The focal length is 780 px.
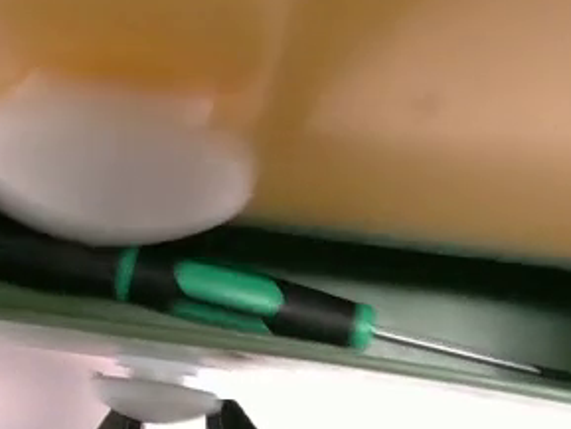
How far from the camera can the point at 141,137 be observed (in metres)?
0.077

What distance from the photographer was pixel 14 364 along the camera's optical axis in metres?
0.234

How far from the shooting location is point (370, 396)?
0.790ft

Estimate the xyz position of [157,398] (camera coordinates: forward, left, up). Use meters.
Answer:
(0.140, 0.024, -0.034)

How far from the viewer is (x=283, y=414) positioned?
0.236m

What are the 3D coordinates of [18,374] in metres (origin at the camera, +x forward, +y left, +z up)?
(0.234, 0.084, -0.050)

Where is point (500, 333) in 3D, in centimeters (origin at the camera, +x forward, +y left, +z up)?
(19.8, -5.3, -3.0)

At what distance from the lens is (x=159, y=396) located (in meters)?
0.140

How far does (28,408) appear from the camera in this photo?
0.761 ft

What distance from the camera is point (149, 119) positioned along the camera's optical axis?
77 millimetres

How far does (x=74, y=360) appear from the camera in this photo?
0.236m

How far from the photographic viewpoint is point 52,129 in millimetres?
75
